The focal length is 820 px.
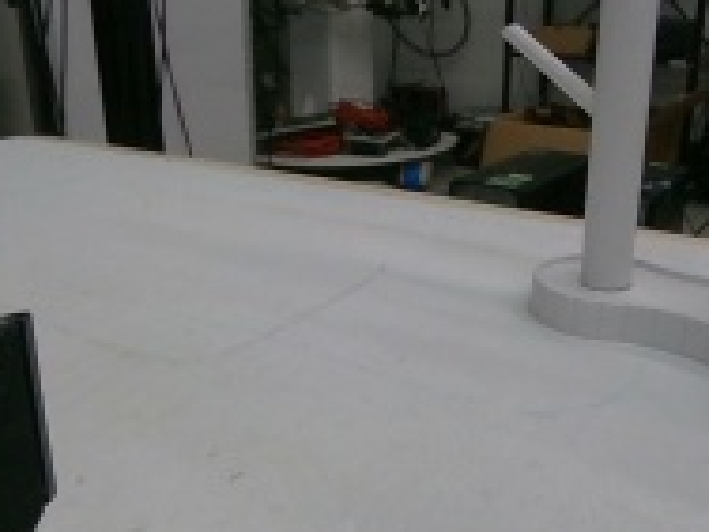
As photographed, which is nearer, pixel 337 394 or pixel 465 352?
pixel 337 394

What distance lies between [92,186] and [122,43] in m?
0.95

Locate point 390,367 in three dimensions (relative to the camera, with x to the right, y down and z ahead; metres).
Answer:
(0.013, 0.036, 0.288)

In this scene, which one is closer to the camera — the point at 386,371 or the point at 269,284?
the point at 386,371

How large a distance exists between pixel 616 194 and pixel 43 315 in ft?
0.78

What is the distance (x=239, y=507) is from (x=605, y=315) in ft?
0.54

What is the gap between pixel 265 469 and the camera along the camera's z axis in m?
0.23

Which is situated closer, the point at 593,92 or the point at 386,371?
the point at 386,371

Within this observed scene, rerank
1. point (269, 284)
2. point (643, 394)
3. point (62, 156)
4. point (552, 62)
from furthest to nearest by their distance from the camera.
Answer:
point (62, 156) → point (269, 284) → point (552, 62) → point (643, 394)

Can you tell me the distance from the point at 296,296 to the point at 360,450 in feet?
0.42

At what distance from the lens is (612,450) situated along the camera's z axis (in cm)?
23.5

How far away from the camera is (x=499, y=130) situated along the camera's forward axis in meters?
2.82

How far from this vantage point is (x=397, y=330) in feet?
1.05

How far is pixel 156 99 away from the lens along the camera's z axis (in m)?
1.49

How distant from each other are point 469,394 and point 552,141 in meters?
2.52

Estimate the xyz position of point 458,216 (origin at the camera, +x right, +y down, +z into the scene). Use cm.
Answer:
(5.9, -2.7, 46.9)

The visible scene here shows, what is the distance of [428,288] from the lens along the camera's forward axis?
362 mm

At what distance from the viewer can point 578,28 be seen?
312.7cm

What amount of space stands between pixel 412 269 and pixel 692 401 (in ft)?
0.50

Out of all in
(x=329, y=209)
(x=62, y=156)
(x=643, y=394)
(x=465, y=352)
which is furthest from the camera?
(x=62, y=156)

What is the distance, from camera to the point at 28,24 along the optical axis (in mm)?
2269

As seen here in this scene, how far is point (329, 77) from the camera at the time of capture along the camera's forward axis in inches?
132.55

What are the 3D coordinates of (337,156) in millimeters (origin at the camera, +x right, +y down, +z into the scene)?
(-66, -423, 3246)
